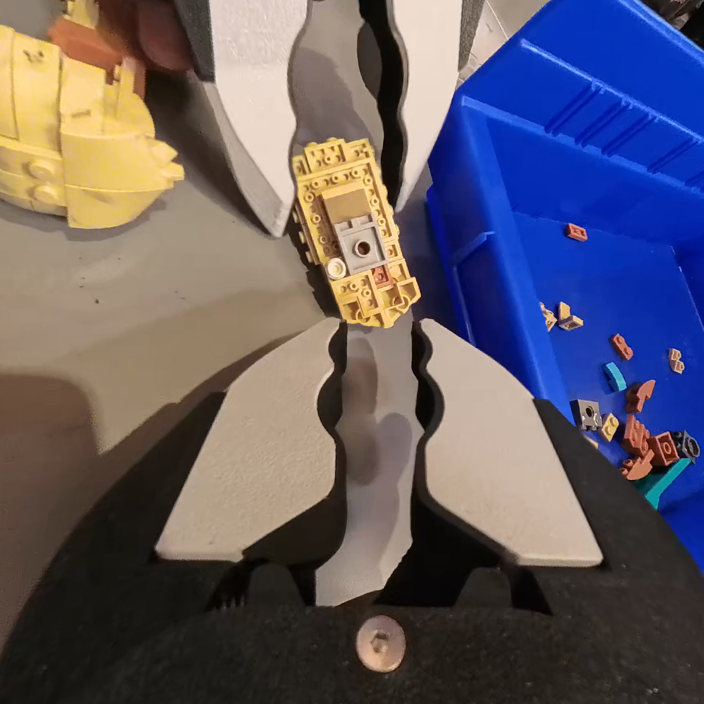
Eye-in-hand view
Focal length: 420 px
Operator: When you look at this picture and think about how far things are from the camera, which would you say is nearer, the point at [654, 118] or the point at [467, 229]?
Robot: point at [467, 229]
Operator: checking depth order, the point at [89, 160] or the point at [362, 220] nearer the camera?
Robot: point at [89, 160]
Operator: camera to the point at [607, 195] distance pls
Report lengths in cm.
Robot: 24.6
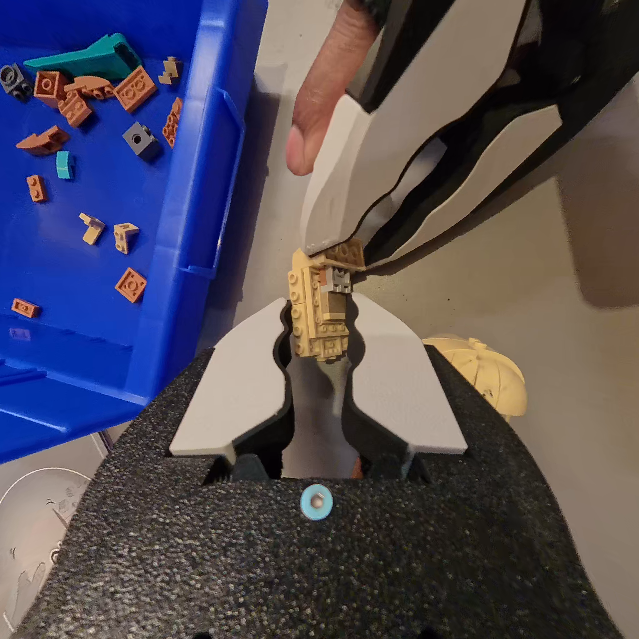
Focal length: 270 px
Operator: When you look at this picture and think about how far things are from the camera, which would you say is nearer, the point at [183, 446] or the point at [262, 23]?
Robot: point at [183, 446]
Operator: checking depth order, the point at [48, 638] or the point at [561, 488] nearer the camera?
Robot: point at [48, 638]
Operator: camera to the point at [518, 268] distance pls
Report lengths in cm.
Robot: 14.1
